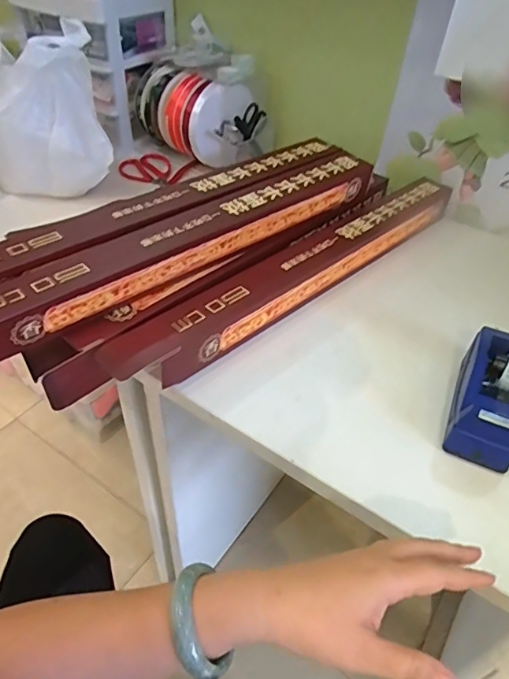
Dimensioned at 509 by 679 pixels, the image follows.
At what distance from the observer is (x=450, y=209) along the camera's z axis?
882 mm

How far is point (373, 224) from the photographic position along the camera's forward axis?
0.74 m

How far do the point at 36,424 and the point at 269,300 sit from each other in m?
1.06

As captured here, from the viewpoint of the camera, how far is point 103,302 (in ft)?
1.75

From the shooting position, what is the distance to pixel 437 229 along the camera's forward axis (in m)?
0.86

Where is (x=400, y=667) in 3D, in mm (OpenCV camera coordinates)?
(90, 201, 297)

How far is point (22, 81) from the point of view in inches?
29.91

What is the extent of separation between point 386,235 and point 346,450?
0.39 meters

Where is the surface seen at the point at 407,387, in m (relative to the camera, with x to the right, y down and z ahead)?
(0.183, 0.058, 0.579)

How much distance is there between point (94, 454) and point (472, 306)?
3.606 feet

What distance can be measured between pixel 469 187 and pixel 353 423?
54.7 centimetres

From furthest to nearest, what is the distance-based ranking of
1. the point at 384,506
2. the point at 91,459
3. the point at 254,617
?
the point at 91,459 → the point at 384,506 → the point at 254,617

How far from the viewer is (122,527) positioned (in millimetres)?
1283

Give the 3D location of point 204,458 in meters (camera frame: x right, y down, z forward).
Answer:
(-0.084, 0.201, 0.817)

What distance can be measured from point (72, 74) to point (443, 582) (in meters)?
0.86

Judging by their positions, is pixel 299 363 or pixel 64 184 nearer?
pixel 299 363

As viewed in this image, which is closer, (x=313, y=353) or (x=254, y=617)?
(x=254, y=617)

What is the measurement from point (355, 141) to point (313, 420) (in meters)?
0.62

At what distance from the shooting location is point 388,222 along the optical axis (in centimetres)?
75.8

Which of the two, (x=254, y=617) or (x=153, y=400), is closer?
(x=254, y=617)

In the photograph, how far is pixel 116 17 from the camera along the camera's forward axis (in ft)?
3.06

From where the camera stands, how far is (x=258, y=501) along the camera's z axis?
118.8 cm

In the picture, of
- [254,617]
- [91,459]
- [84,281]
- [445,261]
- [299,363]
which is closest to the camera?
[254,617]
